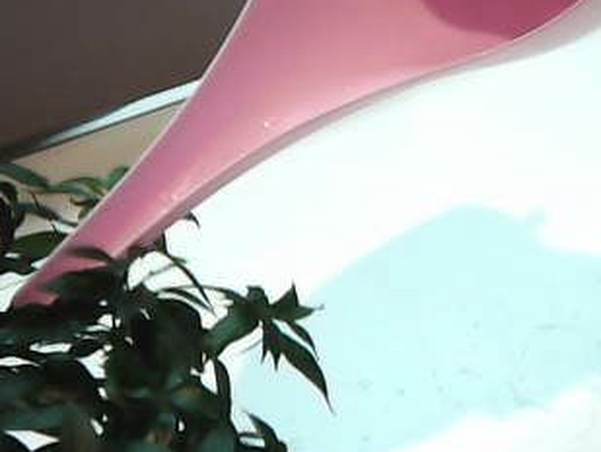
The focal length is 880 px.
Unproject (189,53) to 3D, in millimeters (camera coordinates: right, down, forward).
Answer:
(-101, -156, 833)

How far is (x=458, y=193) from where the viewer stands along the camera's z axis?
0.731 m

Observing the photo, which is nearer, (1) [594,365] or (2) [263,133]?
(2) [263,133]

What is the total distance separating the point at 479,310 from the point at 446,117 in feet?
0.807

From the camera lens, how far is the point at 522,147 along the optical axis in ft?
2.544

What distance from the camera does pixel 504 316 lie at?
622mm

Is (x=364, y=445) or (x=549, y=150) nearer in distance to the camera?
(x=364, y=445)

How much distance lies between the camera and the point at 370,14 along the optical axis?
0.338 metres

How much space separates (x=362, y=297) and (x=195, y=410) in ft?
1.367

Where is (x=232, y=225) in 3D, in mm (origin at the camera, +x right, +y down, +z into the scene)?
(-55, -1, 714)

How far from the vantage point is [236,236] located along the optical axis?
703 mm

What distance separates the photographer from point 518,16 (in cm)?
33.4

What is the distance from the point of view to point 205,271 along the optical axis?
2.209 feet

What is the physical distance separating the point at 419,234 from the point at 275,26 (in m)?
0.389

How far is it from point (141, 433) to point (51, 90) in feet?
1.982

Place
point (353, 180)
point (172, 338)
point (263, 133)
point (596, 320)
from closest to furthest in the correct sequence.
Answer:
point (172, 338) → point (263, 133) → point (596, 320) → point (353, 180)

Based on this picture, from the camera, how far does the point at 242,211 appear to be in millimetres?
726

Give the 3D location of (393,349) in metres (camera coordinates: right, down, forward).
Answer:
(0.064, 0.085, 0.602)

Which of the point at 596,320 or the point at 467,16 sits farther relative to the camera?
the point at 596,320

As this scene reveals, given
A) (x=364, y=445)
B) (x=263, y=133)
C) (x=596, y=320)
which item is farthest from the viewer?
(x=596, y=320)

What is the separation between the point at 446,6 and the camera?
1.119 feet

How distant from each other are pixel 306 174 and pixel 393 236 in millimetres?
110

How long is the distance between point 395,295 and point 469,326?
60 mm
